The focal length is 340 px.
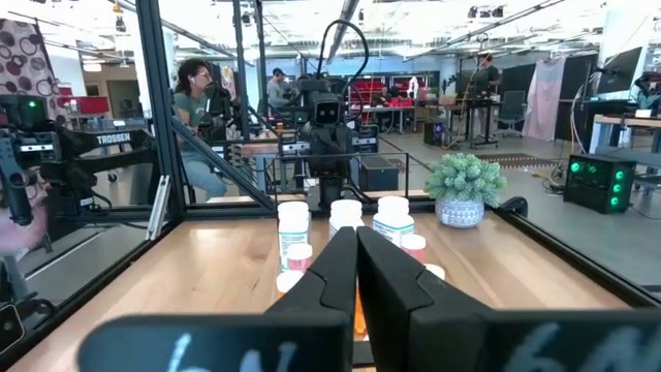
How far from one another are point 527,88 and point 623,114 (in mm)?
1515

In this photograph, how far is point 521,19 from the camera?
15.852ft

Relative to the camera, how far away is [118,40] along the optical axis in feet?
12.998

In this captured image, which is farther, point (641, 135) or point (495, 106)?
point (495, 106)

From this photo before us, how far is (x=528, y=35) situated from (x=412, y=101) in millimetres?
1970

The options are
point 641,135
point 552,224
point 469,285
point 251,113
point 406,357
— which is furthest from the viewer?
point 641,135

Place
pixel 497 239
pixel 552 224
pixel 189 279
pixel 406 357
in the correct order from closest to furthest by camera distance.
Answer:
1. pixel 406 357
2. pixel 189 279
3. pixel 497 239
4. pixel 552 224

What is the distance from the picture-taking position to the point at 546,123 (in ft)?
16.174

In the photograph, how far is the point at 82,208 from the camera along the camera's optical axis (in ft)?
2.566

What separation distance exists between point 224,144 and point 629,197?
3.940m

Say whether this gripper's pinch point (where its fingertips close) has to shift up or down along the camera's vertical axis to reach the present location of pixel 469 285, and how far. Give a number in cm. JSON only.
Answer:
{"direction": "down", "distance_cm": 12.5}

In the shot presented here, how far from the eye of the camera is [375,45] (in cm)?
491.0

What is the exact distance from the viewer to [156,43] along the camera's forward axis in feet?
2.236

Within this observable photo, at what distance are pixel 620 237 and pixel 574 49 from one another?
358.6 cm

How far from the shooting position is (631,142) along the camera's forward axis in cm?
385.0

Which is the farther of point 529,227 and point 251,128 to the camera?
point 251,128

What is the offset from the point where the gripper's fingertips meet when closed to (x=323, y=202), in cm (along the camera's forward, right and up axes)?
(67.2, -2.6, -2.3)

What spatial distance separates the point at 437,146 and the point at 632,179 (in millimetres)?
2409

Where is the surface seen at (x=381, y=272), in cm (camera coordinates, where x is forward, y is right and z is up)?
(8.1, 1.2, -2.1)

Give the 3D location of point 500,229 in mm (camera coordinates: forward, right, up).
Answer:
(653, 337, -91)

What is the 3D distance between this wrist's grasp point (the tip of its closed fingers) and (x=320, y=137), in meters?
0.489

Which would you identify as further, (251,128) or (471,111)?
(471,111)

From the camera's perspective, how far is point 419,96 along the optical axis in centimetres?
498.9

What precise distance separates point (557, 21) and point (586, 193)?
2879 millimetres

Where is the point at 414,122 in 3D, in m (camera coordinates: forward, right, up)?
(5.130, 1.306, 0.957)

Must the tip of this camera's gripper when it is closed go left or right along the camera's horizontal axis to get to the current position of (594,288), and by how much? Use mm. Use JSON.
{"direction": "right", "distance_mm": 351}

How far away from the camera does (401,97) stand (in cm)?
505.7
